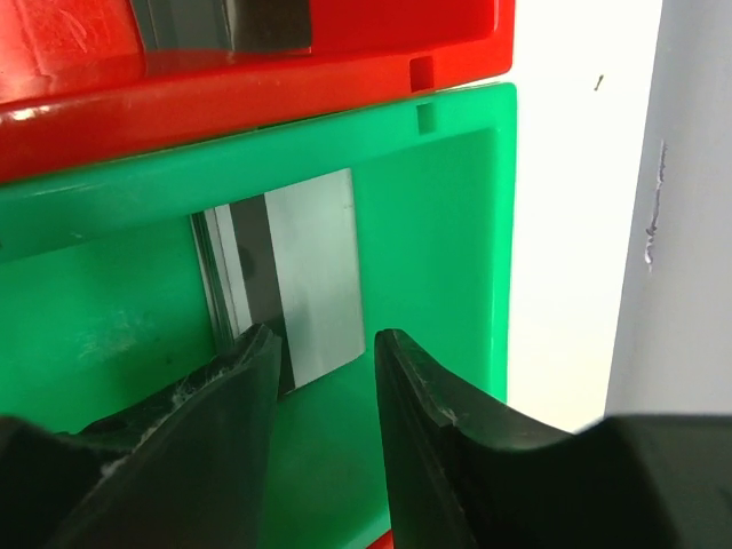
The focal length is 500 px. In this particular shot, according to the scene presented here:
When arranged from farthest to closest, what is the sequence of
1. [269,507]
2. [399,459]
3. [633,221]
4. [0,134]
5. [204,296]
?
[633,221] > [204,296] > [269,507] > [399,459] > [0,134]

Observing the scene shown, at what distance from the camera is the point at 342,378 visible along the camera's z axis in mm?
204

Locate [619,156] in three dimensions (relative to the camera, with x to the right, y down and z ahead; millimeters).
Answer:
(171, -80, 342)

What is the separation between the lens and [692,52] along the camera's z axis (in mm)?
349

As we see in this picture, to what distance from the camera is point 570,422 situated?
0.412 m

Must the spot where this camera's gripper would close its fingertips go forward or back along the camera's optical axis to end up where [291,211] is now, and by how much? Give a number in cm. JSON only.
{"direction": "forward", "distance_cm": 2.0}

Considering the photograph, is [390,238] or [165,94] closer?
[165,94]

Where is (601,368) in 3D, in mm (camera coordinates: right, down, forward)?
(196, 79, 424)

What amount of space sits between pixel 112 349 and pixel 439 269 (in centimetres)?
10.9

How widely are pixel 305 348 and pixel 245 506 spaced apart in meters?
0.098

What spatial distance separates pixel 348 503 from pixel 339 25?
15.2 centimetres

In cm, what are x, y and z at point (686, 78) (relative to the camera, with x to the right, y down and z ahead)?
(22.4, -13.7, 35.6)

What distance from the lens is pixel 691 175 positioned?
377 millimetres

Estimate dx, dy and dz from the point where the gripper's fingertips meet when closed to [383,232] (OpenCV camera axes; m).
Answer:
(0.018, -0.033, 0.029)

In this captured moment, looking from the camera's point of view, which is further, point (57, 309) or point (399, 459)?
point (57, 309)

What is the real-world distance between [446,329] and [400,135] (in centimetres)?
8.3

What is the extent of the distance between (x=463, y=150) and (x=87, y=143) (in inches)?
3.85

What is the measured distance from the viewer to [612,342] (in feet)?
1.389

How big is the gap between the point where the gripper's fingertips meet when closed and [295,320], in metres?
0.038

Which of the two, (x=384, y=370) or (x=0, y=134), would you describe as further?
(x=384, y=370)

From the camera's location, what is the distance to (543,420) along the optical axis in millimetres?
380

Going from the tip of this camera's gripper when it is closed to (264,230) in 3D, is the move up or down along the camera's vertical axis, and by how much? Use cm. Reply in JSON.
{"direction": "up", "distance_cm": 3.3}

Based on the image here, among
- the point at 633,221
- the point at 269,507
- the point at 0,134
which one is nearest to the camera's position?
the point at 0,134

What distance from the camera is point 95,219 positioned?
73 mm

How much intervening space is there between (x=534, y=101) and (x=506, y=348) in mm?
160

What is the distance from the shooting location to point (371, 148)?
0.105m

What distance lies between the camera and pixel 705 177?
1.214ft
